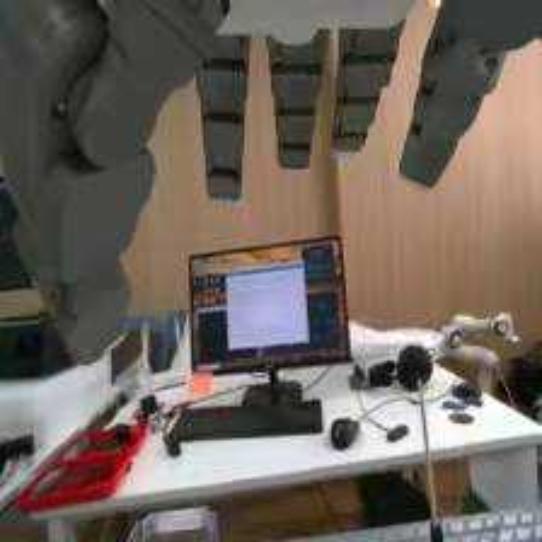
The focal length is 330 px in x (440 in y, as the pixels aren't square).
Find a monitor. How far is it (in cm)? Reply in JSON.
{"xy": [269, 308], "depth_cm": 111.2}
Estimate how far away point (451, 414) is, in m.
0.879
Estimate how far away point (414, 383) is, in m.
1.030
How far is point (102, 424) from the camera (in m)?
1.188
